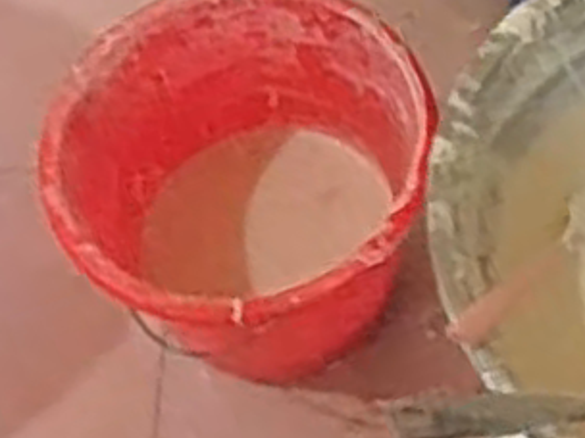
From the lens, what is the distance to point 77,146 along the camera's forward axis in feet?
4.60

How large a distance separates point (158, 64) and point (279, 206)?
0.24 m

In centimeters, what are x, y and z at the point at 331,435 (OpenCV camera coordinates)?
(4.4, 23.3, 142.1)

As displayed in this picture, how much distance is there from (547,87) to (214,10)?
0.53m

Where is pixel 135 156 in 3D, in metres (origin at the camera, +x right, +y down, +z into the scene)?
(-0.170, -0.069, 1.452)

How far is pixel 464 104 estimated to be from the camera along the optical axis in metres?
0.80

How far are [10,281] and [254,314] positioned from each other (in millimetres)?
490

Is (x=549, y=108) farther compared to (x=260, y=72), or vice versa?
(x=260, y=72)

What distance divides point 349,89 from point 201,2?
0.684 ft

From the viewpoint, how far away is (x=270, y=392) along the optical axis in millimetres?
1446

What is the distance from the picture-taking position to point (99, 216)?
4.762ft

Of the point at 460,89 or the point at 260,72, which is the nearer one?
the point at 460,89

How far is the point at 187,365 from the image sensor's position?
4.803 feet

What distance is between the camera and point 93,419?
1462 millimetres

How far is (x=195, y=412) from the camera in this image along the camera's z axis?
4.757 feet

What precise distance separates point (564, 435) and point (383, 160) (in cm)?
82.5

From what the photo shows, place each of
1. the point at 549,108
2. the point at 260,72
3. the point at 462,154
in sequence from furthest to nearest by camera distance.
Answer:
the point at 260,72 → the point at 549,108 → the point at 462,154

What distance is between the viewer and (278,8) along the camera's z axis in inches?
52.34

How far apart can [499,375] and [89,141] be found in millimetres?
767

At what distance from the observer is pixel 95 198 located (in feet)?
4.73

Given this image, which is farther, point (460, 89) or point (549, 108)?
point (549, 108)

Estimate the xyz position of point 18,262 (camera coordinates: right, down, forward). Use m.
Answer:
(-0.318, 0.050, 1.568)

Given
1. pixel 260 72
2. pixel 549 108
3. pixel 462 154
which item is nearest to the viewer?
pixel 462 154
